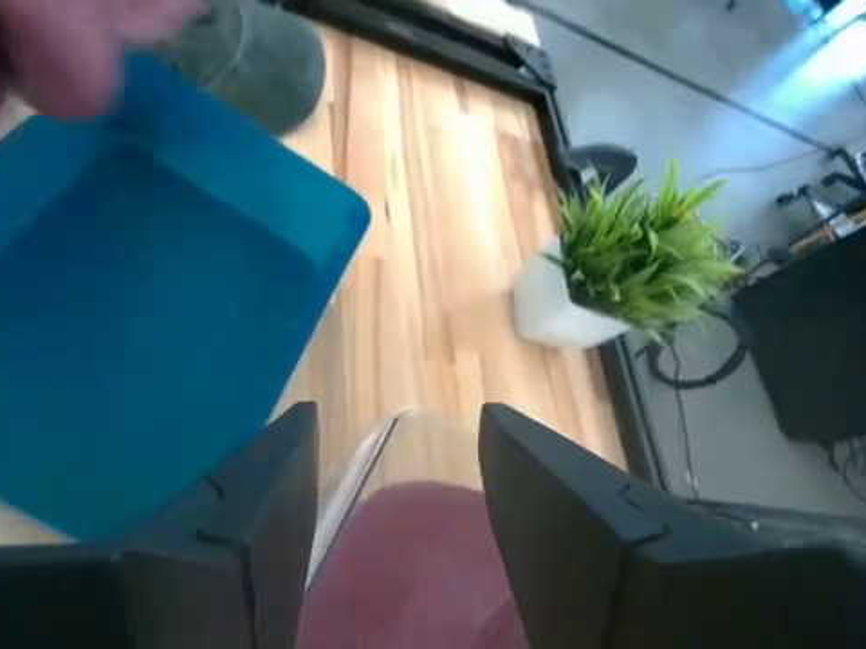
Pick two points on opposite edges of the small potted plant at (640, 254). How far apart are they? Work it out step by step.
True size ~ 14.5 cm
Endpoints: (518, 278), (720, 239)
Size in pixels = sqrt((720 - 518)**2 + (278 - 239)**2) = 206 px
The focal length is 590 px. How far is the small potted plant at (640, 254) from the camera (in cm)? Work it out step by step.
Depth = focal length * true size / size in pixels = 590 * 14.5 / 206 = 41.5 cm
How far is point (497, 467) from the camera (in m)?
0.10
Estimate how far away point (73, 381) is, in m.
0.32
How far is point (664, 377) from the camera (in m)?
1.90
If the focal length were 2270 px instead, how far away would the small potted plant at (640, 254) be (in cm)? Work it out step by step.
Depth = focal length * true size / size in pixels = 2270 * 14.5 / 206 = 159.8 cm
